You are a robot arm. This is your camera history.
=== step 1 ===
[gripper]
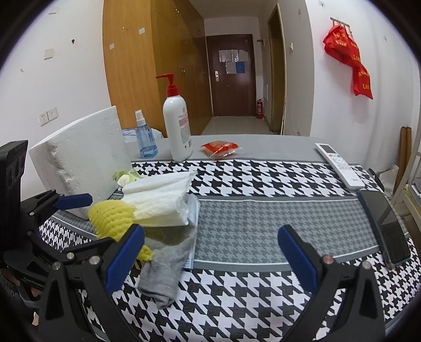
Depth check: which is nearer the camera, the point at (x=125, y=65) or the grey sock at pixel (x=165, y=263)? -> The grey sock at pixel (x=165, y=263)
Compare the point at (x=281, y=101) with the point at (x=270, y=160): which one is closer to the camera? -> The point at (x=270, y=160)
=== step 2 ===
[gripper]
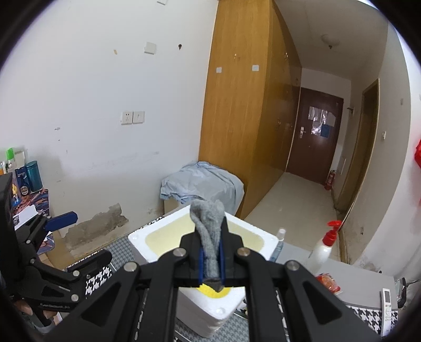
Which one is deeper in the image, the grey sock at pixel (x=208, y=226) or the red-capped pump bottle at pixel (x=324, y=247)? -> The red-capped pump bottle
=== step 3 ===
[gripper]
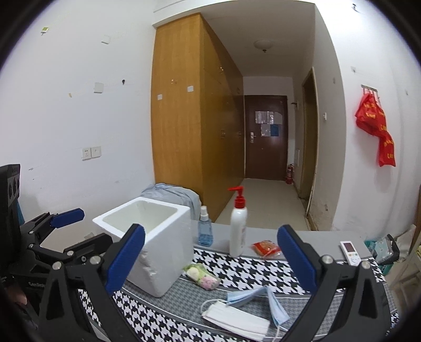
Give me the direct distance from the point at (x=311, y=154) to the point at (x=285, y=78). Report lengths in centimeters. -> 211.2 cm
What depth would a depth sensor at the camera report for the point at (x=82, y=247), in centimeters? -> 10.0 cm
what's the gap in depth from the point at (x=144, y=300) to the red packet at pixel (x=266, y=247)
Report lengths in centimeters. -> 14.9 cm
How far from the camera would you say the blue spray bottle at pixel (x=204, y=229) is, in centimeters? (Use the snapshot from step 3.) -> 46.1 cm
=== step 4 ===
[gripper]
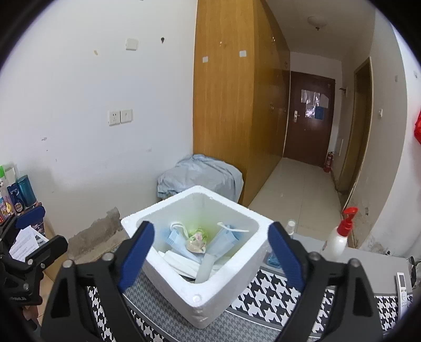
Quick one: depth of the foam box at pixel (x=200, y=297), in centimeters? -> 12.8 cm
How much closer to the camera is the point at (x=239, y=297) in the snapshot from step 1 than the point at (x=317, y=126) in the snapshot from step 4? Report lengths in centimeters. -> 268.8 cm
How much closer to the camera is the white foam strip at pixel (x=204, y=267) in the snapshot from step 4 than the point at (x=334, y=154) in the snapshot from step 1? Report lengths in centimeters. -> 5.8 cm
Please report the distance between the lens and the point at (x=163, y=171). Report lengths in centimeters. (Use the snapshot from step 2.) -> 135.0 cm
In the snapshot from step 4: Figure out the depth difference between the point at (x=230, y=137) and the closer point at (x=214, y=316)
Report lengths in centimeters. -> 118.1 cm
